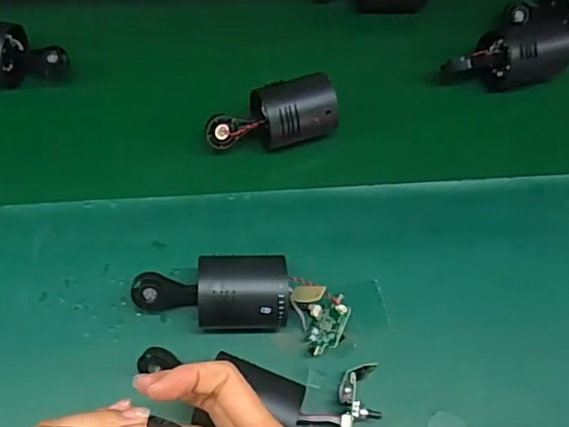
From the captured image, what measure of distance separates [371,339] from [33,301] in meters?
0.27

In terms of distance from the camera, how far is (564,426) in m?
0.43

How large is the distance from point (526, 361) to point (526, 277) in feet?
0.24

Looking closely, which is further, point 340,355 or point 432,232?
point 432,232

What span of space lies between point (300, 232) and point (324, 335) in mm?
94

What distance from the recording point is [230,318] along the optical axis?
0.40 metres

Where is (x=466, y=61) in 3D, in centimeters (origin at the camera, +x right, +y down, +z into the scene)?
(17.0, -14.3, 55.2)

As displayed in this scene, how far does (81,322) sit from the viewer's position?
16.58 inches

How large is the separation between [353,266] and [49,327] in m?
0.25

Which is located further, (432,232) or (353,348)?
(432,232)

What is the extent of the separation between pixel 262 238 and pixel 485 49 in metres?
0.31

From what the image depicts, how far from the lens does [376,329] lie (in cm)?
44.8

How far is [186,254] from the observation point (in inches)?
18.09

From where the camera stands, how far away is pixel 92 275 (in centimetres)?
44.0

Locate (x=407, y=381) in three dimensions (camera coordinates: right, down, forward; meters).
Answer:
(0.093, 0.128, 0.427)

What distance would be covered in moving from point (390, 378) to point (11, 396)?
28.7cm

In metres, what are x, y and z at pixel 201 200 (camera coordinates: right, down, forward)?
(-0.073, -0.011, 0.488)

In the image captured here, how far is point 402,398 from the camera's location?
1.389 ft

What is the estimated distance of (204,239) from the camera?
1.536 feet

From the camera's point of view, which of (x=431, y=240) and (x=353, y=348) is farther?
(x=431, y=240)

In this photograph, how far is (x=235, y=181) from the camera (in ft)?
1.84
